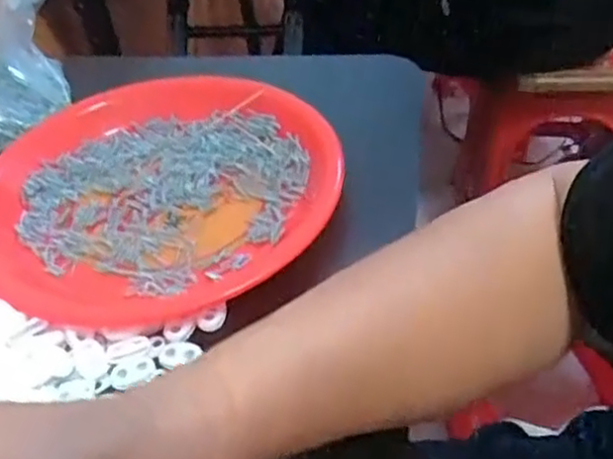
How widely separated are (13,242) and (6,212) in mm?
30

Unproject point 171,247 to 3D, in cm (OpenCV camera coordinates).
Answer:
(-8.1, 1.1, 41.8)

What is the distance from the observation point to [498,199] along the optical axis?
1.112 feet

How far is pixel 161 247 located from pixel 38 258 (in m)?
0.075

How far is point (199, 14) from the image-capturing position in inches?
34.66

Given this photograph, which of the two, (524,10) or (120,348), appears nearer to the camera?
(120,348)

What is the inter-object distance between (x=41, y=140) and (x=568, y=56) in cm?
95.4

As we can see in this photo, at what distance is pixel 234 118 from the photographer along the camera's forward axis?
502 mm

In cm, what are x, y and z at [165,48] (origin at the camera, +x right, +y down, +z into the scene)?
(-19.2, -24.7, 92.9)

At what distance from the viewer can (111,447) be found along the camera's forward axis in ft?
0.679

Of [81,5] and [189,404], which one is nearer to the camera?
[189,404]

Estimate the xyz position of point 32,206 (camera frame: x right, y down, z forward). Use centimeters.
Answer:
(-17.9, -1.5, 45.1)

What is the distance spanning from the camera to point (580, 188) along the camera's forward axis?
0.319 m

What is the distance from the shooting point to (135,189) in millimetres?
457

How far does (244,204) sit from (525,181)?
0.177m

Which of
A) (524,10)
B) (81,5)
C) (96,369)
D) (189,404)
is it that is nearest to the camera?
(189,404)

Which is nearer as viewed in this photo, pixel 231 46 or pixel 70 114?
pixel 70 114

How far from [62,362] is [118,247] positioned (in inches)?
3.39

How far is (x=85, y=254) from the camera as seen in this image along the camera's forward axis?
42.1 centimetres

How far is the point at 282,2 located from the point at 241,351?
0.722 meters

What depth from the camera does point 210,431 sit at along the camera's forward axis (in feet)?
0.747

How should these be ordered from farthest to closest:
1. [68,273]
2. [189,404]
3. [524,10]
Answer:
[524,10], [68,273], [189,404]

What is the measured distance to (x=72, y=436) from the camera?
0.673ft
